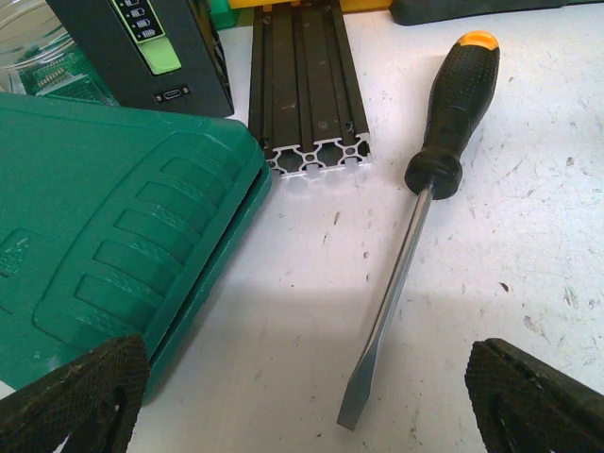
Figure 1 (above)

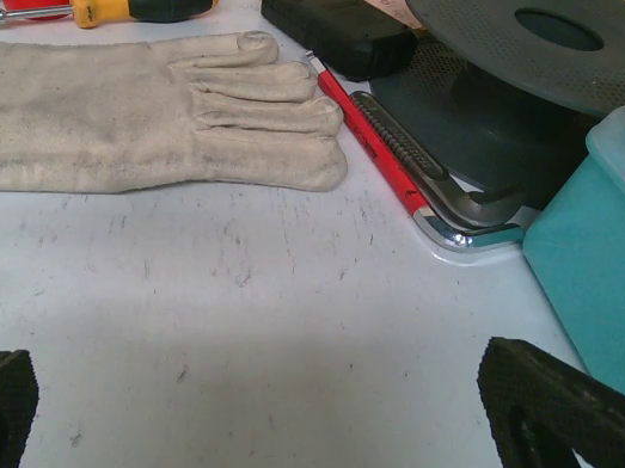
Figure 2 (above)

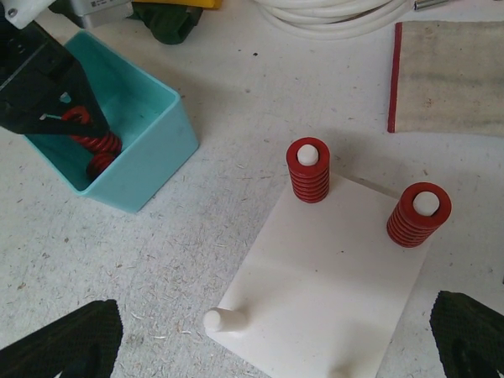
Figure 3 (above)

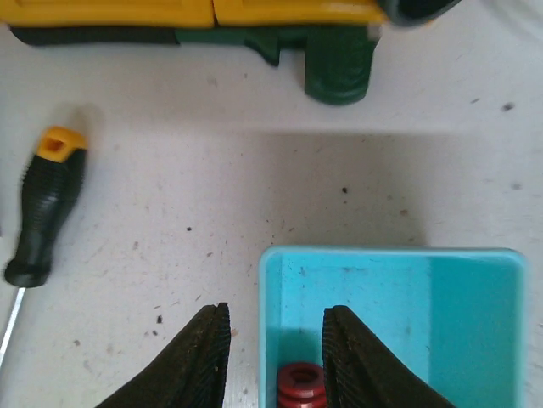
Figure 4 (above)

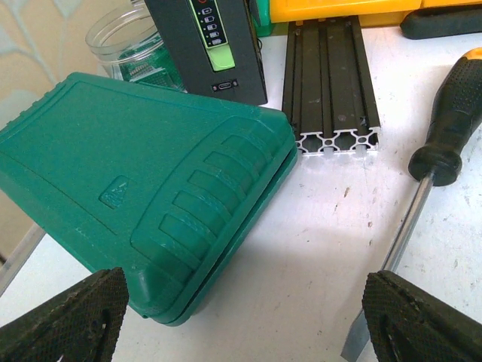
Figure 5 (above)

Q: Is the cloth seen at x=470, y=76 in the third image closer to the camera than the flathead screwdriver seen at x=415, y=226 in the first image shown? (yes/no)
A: No
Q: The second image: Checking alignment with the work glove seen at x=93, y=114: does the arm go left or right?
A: Left
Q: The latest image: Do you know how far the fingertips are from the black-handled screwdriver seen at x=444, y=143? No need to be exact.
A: Around 0.13 metres
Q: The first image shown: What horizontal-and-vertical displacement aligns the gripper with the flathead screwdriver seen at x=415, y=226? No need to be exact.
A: Right by 0.04 metres, then up by 0.01 metres
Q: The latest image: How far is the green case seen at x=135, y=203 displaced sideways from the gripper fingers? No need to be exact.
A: Left by 0.05 metres
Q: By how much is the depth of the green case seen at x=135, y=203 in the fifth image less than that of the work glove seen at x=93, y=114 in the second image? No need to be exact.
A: 0.09 metres
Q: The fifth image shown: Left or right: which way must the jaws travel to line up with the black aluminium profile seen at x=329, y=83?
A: Right
